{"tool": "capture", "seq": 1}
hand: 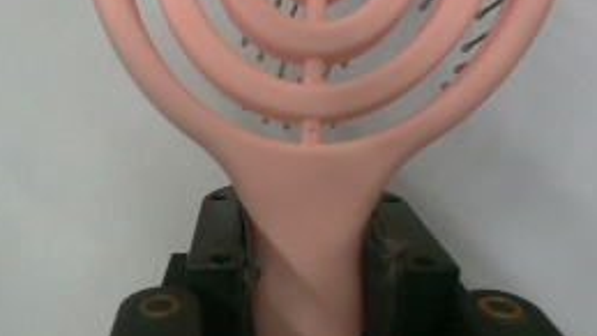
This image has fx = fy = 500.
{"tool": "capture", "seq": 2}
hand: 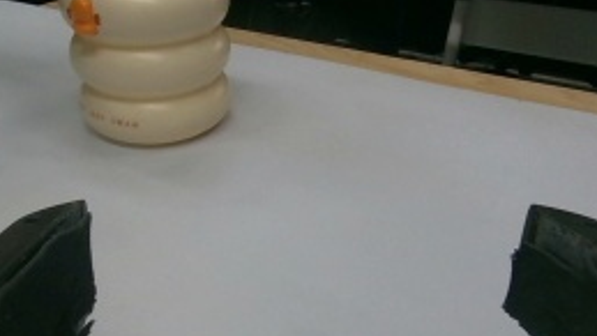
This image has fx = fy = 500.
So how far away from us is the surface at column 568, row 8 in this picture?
approx. 153.5 cm
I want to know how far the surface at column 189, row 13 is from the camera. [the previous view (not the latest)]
approx. 7.9 cm
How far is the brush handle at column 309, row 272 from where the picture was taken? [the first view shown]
approx. 8.4 cm
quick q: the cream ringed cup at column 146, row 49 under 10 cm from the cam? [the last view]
no
